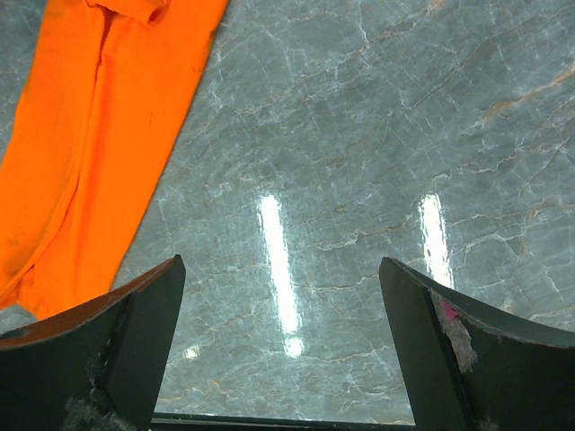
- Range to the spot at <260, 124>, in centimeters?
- 33.3 centimeters
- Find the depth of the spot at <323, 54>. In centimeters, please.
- 30.9 centimeters
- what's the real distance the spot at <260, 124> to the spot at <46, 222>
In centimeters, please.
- 29.5 centimeters
